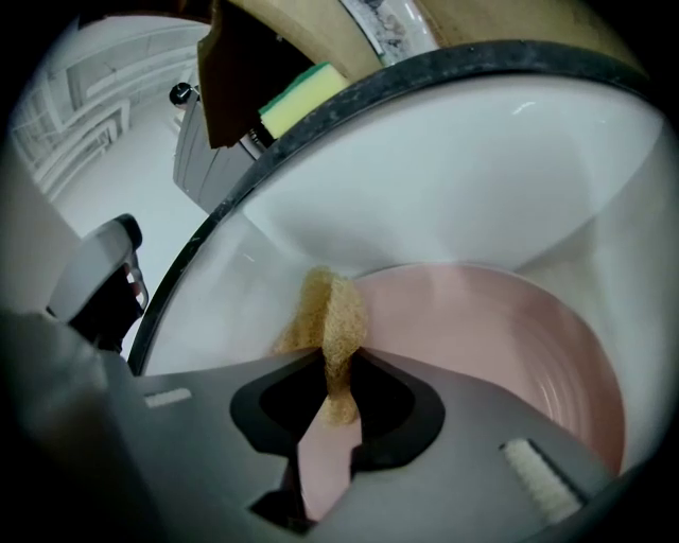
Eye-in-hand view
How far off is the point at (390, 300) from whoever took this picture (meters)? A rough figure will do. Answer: Roughly 0.13 metres.
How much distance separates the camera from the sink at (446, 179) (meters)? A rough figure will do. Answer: Roughly 0.08 metres.
